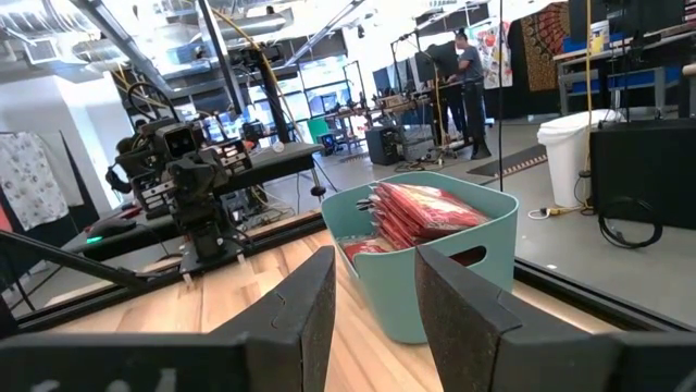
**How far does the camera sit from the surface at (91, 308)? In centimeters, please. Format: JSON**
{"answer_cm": 64}

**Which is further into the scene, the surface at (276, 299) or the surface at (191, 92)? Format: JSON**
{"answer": "surface at (191, 92)"}

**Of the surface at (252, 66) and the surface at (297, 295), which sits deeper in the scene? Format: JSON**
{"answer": "surface at (252, 66)"}

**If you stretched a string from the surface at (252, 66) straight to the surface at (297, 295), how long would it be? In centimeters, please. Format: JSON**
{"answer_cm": 134}

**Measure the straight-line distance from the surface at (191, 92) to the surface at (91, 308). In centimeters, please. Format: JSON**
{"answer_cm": 490}

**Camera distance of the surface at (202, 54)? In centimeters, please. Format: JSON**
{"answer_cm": 483}

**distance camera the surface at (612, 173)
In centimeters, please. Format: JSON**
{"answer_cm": 191}

